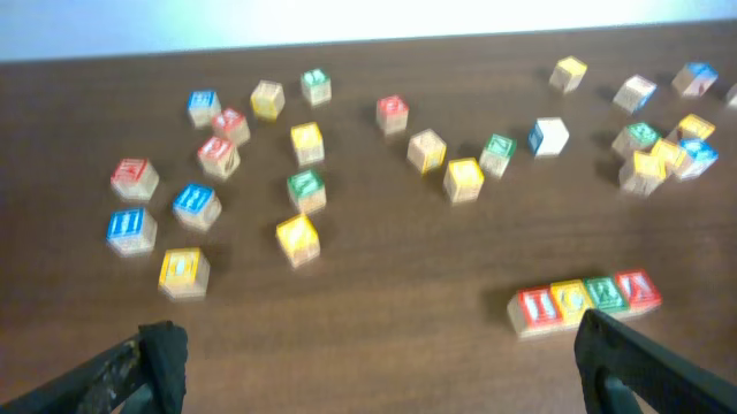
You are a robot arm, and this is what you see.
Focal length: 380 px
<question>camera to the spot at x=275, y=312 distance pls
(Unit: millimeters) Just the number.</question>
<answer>336</answer>
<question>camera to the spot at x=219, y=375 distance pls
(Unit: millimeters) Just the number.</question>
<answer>304</answer>
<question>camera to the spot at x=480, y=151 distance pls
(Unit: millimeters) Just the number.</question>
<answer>460</answer>
